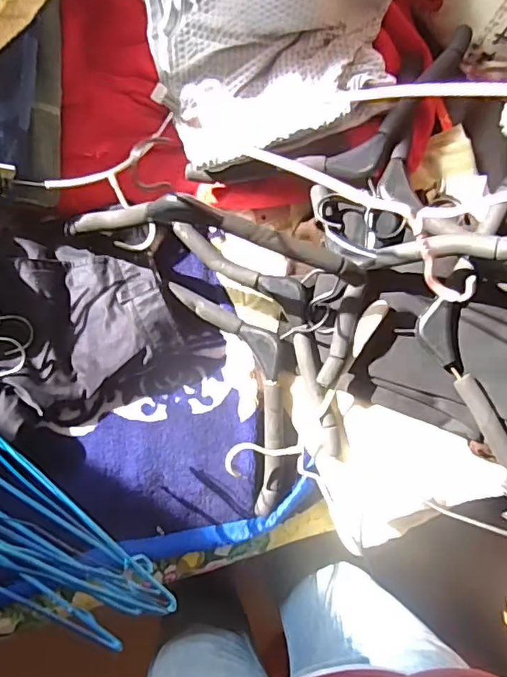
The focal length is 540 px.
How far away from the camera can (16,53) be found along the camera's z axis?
24.87 inches

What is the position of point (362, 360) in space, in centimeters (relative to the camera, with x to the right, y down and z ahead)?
(13.8, 3.0, 68.7)

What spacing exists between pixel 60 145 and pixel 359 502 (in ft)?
2.008

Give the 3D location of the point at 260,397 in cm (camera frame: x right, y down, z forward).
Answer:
(1.0, 8.2, 73.2)

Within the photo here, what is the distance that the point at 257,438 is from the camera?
731mm

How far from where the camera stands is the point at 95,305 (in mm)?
711

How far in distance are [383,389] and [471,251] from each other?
225 millimetres

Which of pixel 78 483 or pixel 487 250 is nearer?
pixel 487 250

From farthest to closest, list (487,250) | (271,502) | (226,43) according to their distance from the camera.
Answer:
1. (271,502)
2. (226,43)
3. (487,250)

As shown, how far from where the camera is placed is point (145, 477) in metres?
0.739

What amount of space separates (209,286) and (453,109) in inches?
15.91

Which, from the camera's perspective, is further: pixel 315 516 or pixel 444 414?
pixel 315 516

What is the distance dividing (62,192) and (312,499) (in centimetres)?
52.1

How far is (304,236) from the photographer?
722 millimetres

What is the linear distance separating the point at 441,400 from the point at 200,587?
2.217 feet

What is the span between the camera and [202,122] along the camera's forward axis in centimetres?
67.9

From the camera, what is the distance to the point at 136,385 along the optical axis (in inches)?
29.53

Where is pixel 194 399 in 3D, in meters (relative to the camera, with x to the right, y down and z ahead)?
(-0.081, 0.086, 0.747)

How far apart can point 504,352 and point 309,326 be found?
0.238m

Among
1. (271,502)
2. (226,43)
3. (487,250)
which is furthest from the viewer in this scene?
(271,502)

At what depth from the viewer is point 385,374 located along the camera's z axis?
0.694 metres

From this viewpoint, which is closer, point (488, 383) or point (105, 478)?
point (488, 383)

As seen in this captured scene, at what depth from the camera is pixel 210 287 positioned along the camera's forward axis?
2.452 ft
